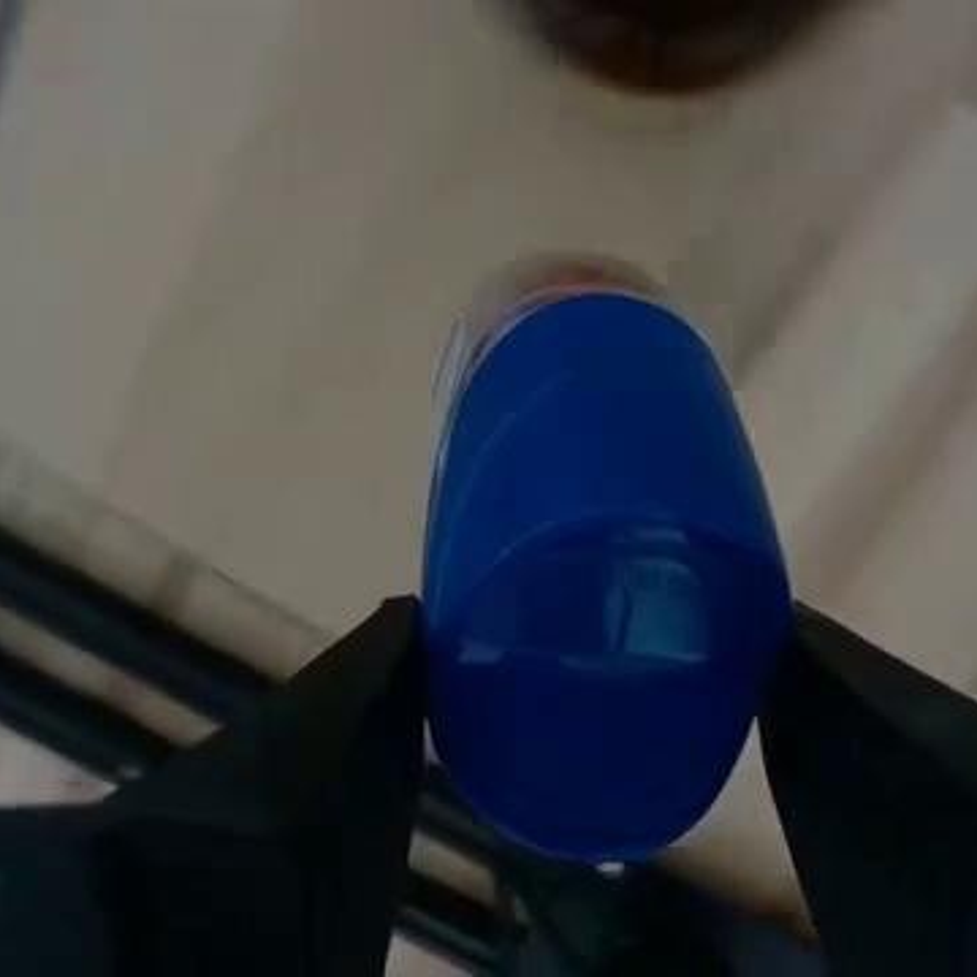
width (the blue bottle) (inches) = 1.5
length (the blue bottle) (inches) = 2.6
